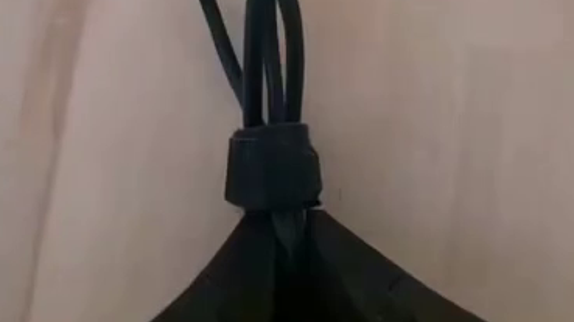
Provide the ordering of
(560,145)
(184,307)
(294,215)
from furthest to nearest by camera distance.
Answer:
(560,145)
(294,215)
(184,307)

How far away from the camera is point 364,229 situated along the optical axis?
11.6cm

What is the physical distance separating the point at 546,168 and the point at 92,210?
104 millimetres

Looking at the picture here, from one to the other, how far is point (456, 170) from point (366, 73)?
0.030 m

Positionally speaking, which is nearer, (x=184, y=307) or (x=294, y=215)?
(x=184, y=307)

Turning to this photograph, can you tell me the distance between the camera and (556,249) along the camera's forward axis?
0.385 feet

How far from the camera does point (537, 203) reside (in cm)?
11.8

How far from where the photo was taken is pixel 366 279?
7.5 cm

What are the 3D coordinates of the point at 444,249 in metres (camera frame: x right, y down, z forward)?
(0.035, 0.020, 0.117)

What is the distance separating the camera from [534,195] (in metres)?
0.118

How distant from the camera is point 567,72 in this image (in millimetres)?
120

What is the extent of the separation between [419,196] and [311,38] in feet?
0.145

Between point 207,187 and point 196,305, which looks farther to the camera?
point 207,187

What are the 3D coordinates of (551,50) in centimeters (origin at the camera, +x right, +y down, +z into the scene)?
(6.0, -2.5, 12.0)

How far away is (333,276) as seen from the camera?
7.8cm

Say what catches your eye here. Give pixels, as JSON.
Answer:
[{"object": "bundled black USB cable", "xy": [251, 38]}, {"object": "black band", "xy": [271, 168]}]

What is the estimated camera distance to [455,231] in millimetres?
117

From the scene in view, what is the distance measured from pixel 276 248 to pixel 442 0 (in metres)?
0.073
